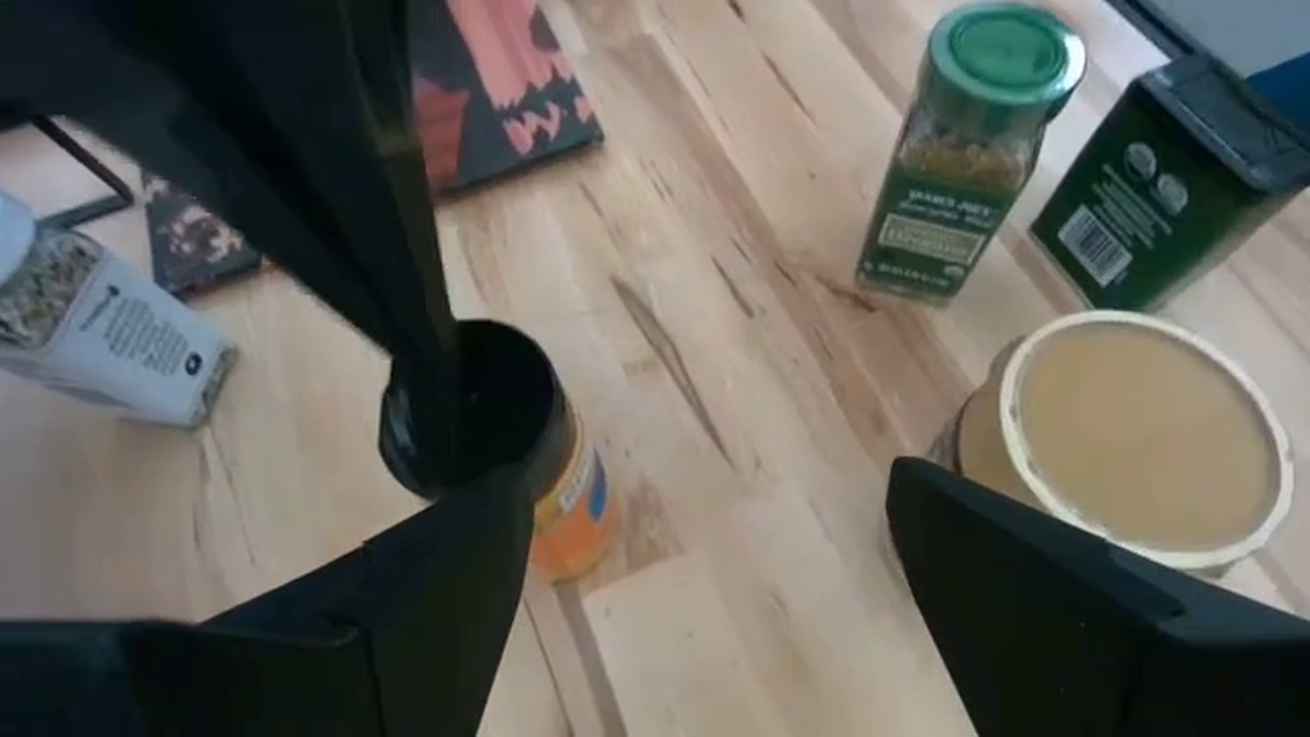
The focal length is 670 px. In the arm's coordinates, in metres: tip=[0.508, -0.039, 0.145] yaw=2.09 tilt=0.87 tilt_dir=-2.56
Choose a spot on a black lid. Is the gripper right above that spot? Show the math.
Black lid: pixel (1253, 140)
Going straight down, the gripper lands at: (723, 626)
Offset right in the image ~ 0.171 m
Offset up in the image ~ 0.128 m
Image right, in the arm's axes = (cos(yaw), sin(yaw)) = (cos(2.09), sin(2.09)) = (-0.496, 0.868)
Image up, in the arm's axes = (-sin(yaw), cos(yaw)) = (-0.868, -0.496)
Move = offset right * image right + offset up * image up = 0.171 * (-0.496, 0.868) + 0.128 * (-0.868, -0.496) = (-0.196, 0.085) m
New position = tip + move = (0.508, -0.039) + (-0.196, 0.085) = (0.312, 0.046) m
Length of the move = sqrt((-0.196)**2 + 0.085**2) = 0.214 m
Lined up (within 0.02 m)? 0.214 >= 0.02, so no
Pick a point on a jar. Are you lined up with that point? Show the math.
Jar: pixel (1003, 64)
Going straight down, the gripper lands at: (723, 626)
Offset right in the image ~ 0.088 m
Offset up in the image ~ 0.135 m
Image right, in the arm's axes = (cos(yaw), sin(yaw)) = (cos(2.09), sin(2.09)) = (-0.496, 0.868)
Image up, in the arm's axes = (-sin(yaw), cos(yaw)) = (-0.868, -0.496)
Move = offset right * image right + offset up * image up = 0.088 * (-0.496, 0.868) + 0.135 * (-0.868, -0.496) = (-0.161, 0.009) m
New position = tip + move = (0.508, -0.039) + (-0.161, 0.009) = (0.347, -0.030) m
Length of the move = sqrt((-0.161)**2 + 0.009**2) = 0.161 m
Lined up (within 0.02 m)? 0.161 >= 0.02, so no
